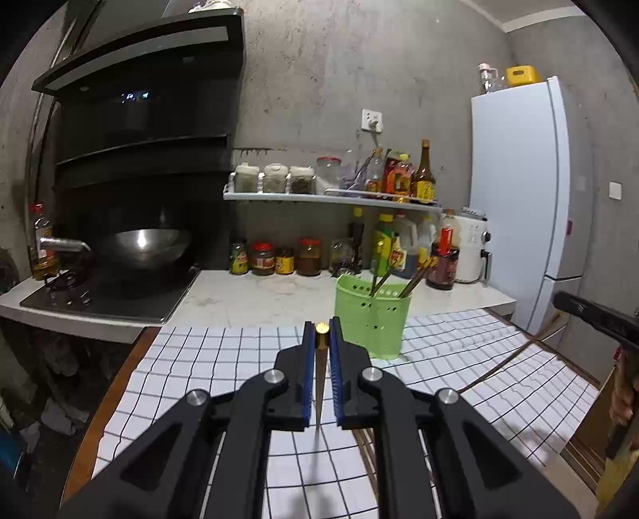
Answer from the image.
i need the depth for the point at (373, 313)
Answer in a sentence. The point at (373, 313) sits about 42.5 cm away.
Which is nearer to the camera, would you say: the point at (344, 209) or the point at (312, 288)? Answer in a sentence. The point at (312, 288) is in front.
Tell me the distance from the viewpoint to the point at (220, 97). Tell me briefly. Close to 64.0 cm.
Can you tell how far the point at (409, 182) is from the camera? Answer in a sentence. It's 83.1 cm away.
